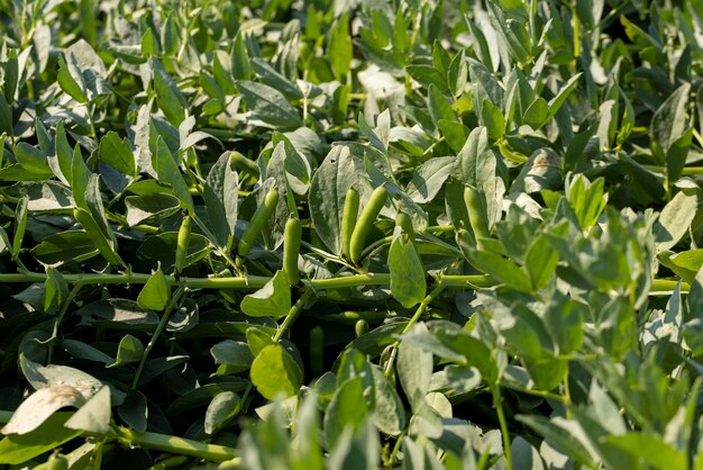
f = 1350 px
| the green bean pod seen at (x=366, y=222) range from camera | 121 centimetres |
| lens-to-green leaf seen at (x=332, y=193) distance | 129 centimetres |
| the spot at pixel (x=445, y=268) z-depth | 128 centimetres |
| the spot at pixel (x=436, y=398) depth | 118 centimetres |
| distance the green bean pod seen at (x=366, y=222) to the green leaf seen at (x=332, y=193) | 9 centimetres |
